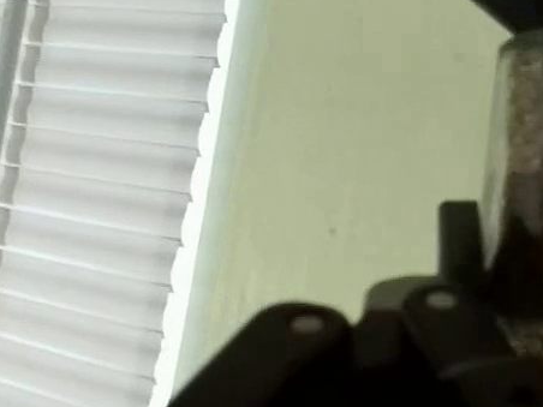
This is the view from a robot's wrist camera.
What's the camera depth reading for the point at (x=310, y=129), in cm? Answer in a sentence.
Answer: Its depth is about 26.6 centimetres.
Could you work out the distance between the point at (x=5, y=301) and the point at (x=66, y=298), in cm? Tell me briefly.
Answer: Just about 4.1 centimetres.
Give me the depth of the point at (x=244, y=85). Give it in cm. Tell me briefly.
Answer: About 40.8 centimetres.
